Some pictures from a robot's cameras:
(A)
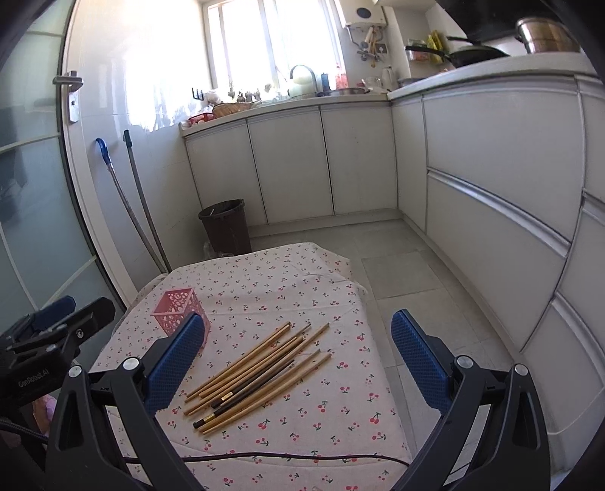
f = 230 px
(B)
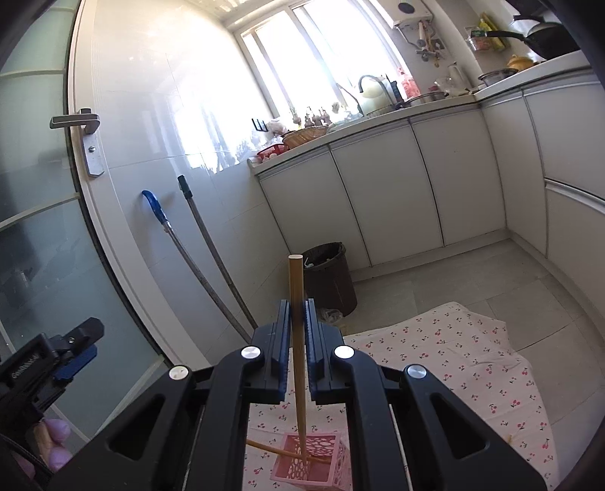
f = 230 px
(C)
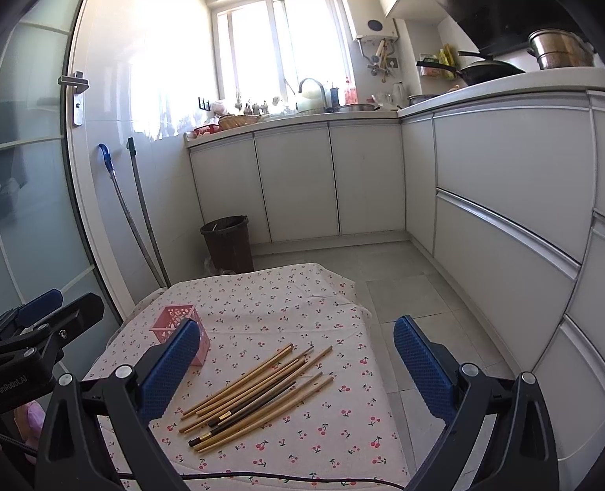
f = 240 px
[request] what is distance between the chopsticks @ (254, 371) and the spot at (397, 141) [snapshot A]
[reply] 127.8 cm
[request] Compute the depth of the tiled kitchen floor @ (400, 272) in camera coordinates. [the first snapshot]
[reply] 92.8 cm
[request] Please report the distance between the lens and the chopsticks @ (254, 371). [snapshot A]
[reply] 33.7 cm
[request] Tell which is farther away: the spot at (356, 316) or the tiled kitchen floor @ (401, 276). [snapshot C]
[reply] the tiled kitchen floor @ (401, 276)
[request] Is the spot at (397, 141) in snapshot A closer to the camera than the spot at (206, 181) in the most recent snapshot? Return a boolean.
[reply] true
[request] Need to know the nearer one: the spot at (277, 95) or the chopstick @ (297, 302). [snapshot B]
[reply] the chopstick @ (297, 302)
